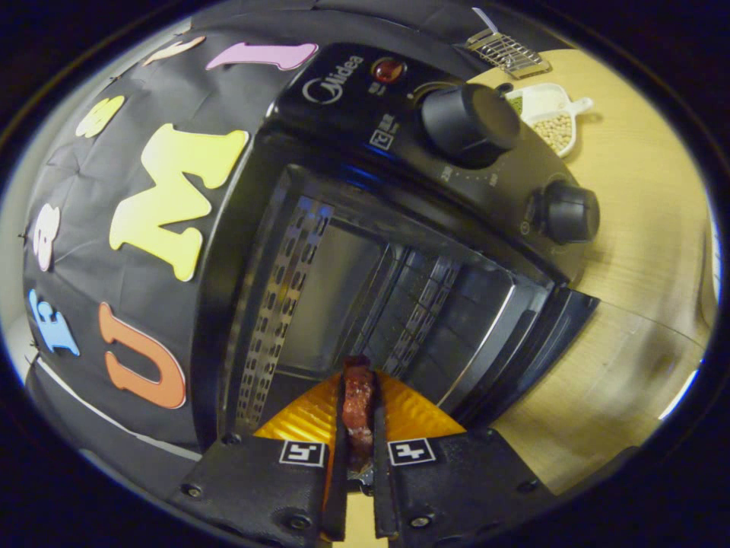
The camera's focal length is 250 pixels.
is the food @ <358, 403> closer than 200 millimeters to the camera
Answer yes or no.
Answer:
yes
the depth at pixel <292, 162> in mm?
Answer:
69
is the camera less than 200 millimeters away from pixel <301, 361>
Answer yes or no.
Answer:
no
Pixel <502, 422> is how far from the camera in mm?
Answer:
129
